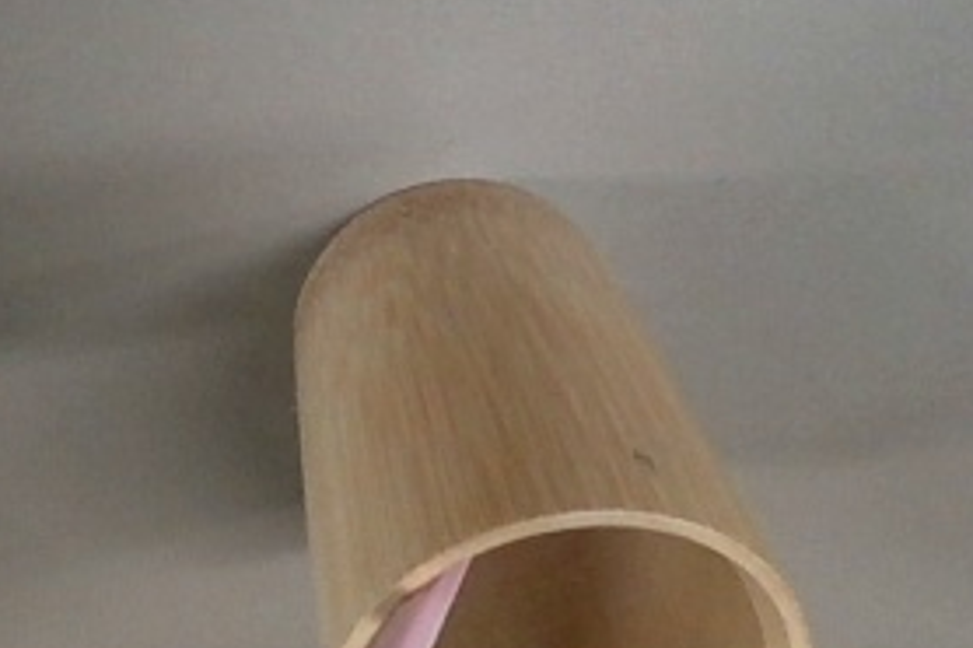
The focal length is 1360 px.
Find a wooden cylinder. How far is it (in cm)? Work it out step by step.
Pixel: (498, 425)
Edge pixels: (324, 634), (694, 426)
Size in the image = √((694 − 324)² + (634 − 426)²) = 424 px
True size ≈ 7.3 cm
Depth = focal length × true size ÷ size in the image = 1360 × 7.3 ÷ 424 = 23.4 cm
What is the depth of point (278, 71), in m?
0.296
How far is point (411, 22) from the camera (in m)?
0.294
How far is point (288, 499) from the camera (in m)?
0.348
